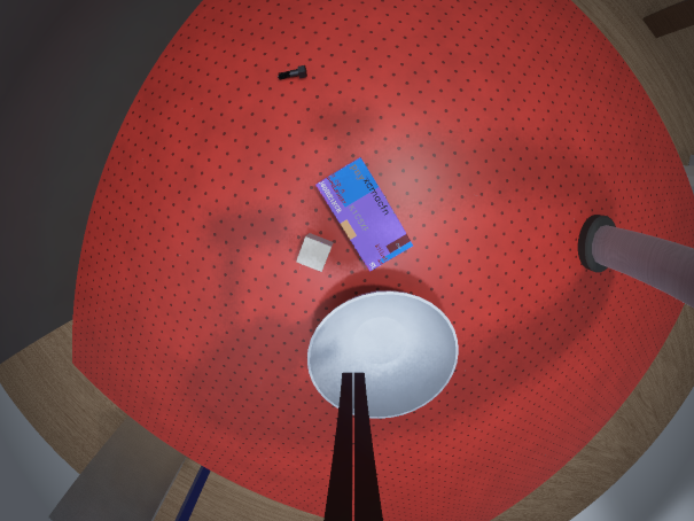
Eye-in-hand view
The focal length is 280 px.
So how far away from us is the cube @ (314, 251) in this picture?
(A) 18.9 centimeters (B) 49.5 centimeters (C) 11.7 centimeters (D) 30.6 centimeters
(D)
What's the camera depth reading for the bowl @ (384, 350)?
(A) 23.0 centimeters (B) 56.7 centimeters (C) 36.1 centimeters (D) 14.7 centimeters
(C)
The bolt @ (294, 72) and the spot at pixel (34, 298): which of them is farther from the lens?
(A) the bolt @ (294, 72) (B) the spot at pixel (34, 298)
(B)
Is distance camera to the box @ (365, 214) smaller than 50 centimeters?
(A) Yes (B) No
(A)
What's the distance from my viewpoint to the spot at pixel (328, 130)?
(A) 16.5 centimeters (B) 4.9 centimeters (C) 30.5 centimeters (D) 9.0 centimeters
(C)
